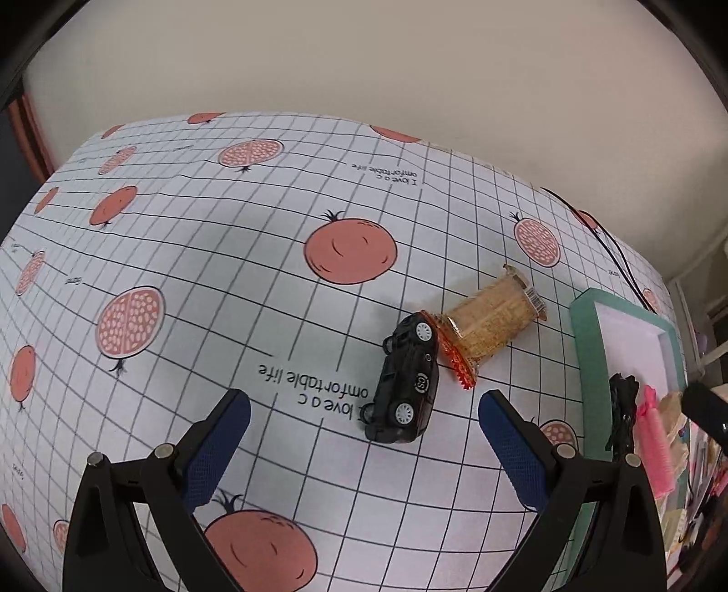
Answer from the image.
pixel (285,119) depth: 0.29 meters
camera range to pixel (250,446): 0.13 meters
depth at pixel (493,237): 0.23 meters
depth margin pixel (459,137) over pixel (238,325): 0.16 meters
